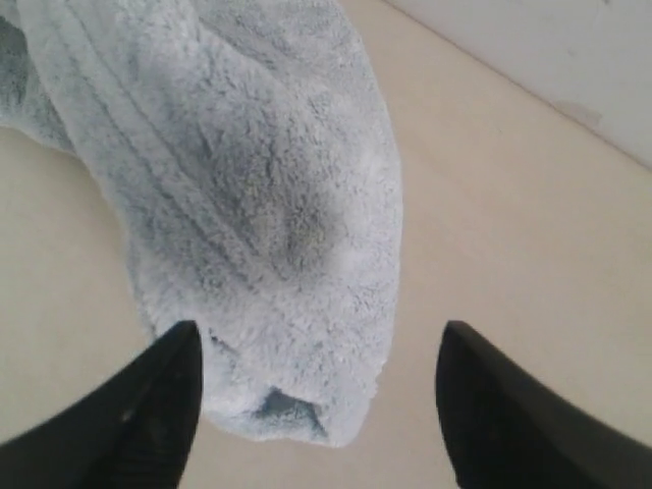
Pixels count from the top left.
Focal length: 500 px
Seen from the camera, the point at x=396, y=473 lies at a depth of 7.7 in.
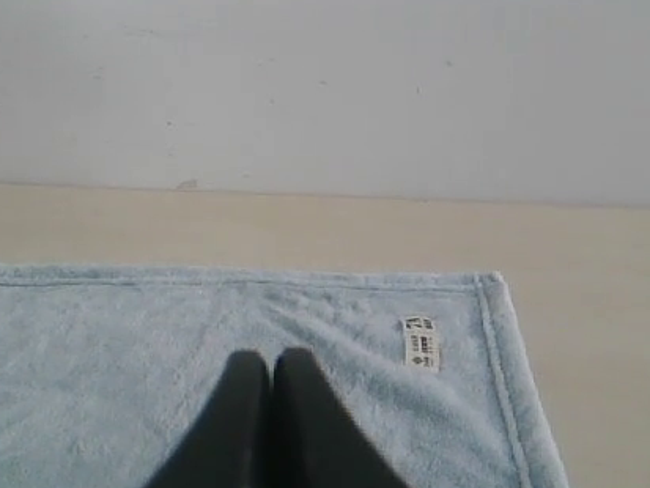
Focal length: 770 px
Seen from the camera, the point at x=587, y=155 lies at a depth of 26.1 in.
